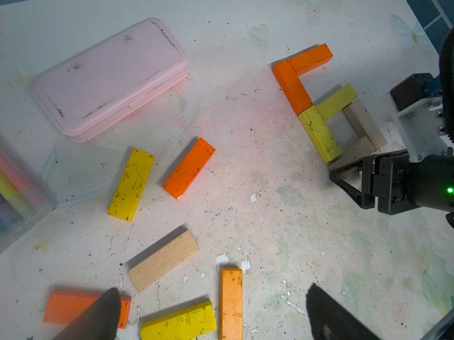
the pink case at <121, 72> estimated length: 19.2 cm.
